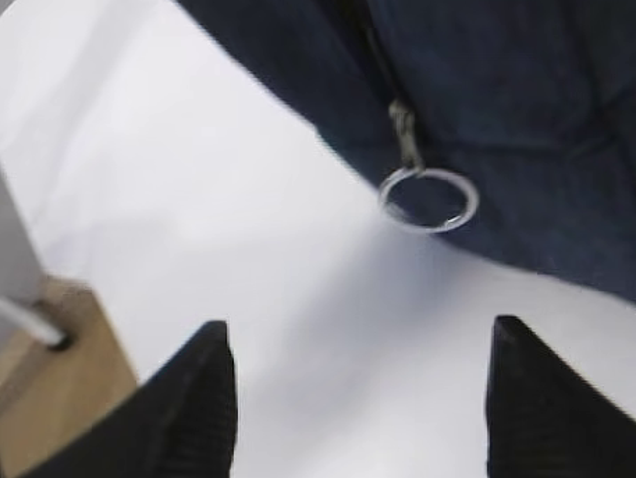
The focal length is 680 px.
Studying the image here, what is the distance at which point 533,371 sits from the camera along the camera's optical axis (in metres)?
0.095

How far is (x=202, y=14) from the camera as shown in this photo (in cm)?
17.6

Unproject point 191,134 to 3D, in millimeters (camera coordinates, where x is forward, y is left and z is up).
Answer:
(420, 77, 64)

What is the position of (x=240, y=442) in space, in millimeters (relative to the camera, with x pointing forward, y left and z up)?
(296, 33, -86)

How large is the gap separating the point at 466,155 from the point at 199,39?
0.334 m

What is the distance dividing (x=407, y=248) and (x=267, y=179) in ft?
0.337

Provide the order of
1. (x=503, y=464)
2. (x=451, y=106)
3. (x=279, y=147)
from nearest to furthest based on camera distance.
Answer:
(x=503, y=464) → (x=451, y=106) → (x=279, y=147)

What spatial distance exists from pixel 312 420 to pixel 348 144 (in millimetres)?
126

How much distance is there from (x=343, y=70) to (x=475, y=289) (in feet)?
0.408

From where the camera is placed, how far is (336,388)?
28.1 centimetres

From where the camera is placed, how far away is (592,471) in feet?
0.238

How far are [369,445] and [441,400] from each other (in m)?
0.033

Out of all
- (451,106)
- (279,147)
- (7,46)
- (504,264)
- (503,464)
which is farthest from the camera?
(7,46)

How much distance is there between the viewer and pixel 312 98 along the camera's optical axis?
19.2 cm

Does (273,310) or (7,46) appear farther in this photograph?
(7,46)

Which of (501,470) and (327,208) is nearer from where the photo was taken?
(501,470)

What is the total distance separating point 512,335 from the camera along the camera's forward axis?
0.350ft

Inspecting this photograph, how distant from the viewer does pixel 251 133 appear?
390 millimetres

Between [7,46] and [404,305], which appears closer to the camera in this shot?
[404,305]

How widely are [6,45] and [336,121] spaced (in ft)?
1.801

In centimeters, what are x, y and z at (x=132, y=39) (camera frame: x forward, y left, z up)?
(51.7, 13.7, 14.8)

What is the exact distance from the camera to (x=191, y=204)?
0.389 meters

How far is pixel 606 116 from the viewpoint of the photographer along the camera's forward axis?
0.460 feet
